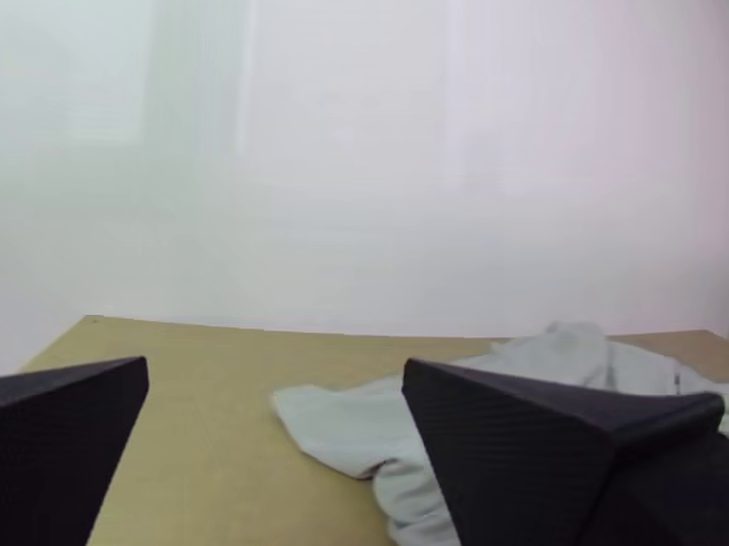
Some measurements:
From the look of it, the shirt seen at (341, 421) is 36.5cm from the camera.
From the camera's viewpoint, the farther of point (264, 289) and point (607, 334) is point (607, 334).
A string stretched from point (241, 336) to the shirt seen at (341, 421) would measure 22.3cm.
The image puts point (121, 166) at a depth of 48.3cm.
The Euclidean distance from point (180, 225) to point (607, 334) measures 73.3cm.
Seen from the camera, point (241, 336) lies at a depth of 53.3cm.
